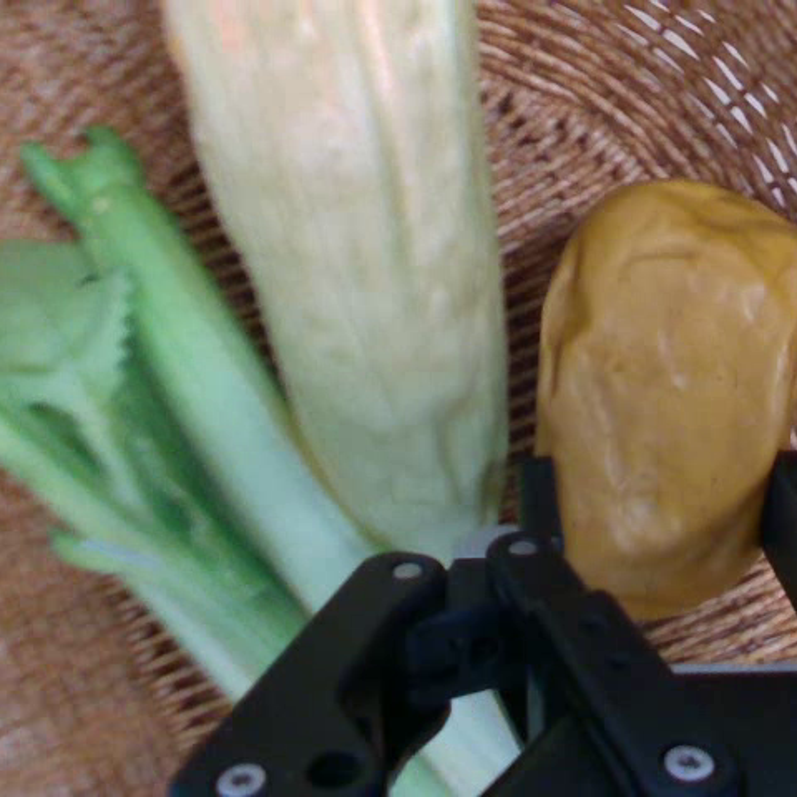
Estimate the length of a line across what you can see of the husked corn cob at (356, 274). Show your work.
Real size ≈ 4.8 cm
Edges: (253, 285), (500, 259)
Size in the image = sqrt((500 - 253)^2 + (285 - 259)^2) = 248 px
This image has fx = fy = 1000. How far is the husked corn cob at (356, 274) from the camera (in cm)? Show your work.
Distance = focal length * real size / size in the image = 1000 * 4.8 / 248 = 19.4 cm
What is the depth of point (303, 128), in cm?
16.9
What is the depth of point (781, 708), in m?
0.113
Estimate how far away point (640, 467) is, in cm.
19.0
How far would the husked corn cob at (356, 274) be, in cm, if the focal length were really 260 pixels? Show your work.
Distance = focal length * real size / size in the image = 260 * 4.8 / 248 = 5.0 cm
